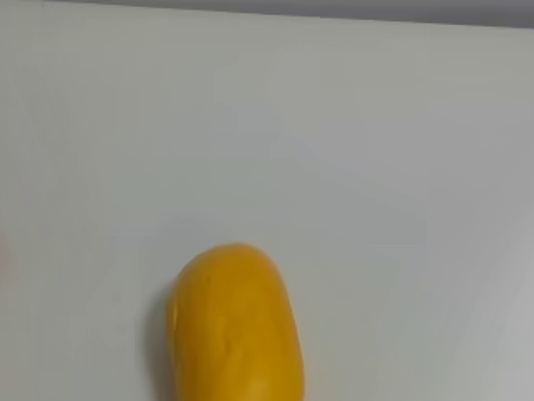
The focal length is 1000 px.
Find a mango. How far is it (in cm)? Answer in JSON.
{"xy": [234, 355], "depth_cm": 43.0}
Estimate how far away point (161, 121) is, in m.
0.60
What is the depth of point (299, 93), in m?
0.63
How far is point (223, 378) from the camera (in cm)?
42.5
